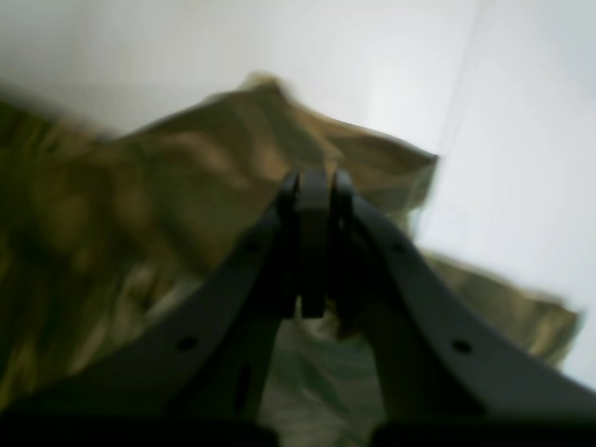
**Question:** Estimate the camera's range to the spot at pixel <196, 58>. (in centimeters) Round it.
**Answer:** 21 centimeters

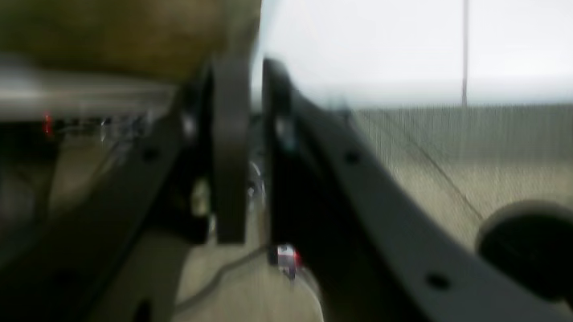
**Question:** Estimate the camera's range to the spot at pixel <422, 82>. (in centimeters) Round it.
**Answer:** 18 centimeters

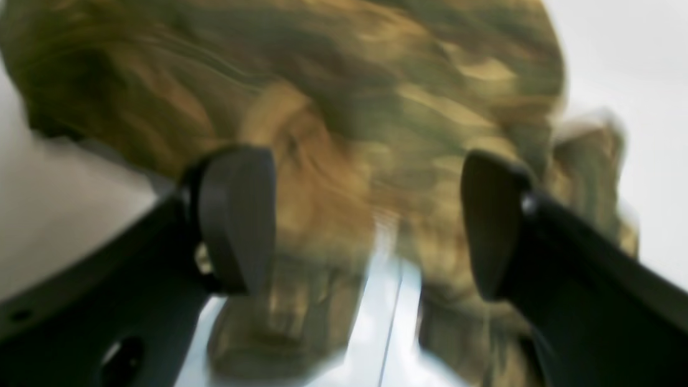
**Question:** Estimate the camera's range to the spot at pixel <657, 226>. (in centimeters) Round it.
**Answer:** 27 centimeters

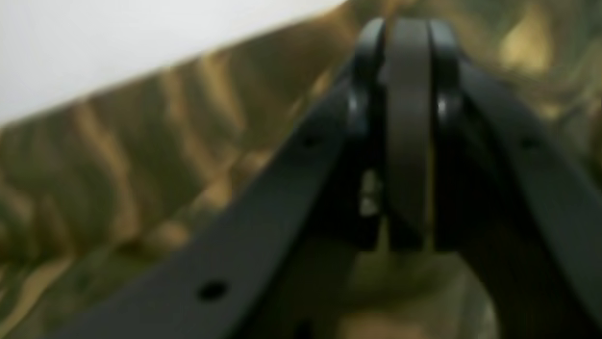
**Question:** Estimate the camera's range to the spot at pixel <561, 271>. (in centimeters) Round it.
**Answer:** 6 centimeters

